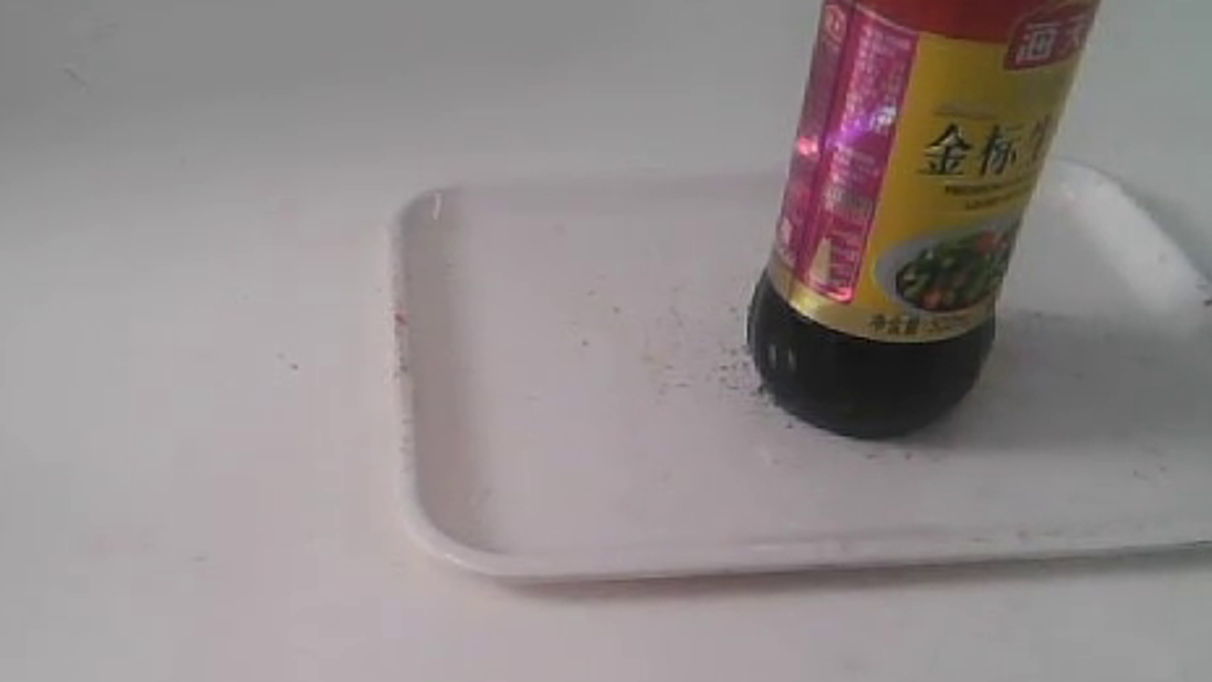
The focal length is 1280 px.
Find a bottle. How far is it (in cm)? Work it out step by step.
Position in the image: (907, 186)
Edges: (800, 122), (1031, 198)
Apparent size = √((1031 − 800)² + (198 − 122)²) = 243 px
Actual size ≈ 5.9 cm
Depth = focal length × actual size ÷ apparent size = 1280 × 5.9 ÷ 243 = 31.1 cm
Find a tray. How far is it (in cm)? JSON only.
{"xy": [594, 453], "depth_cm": 36.4}
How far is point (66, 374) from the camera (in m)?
0.393
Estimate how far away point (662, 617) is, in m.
0.319
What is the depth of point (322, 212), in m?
0.465
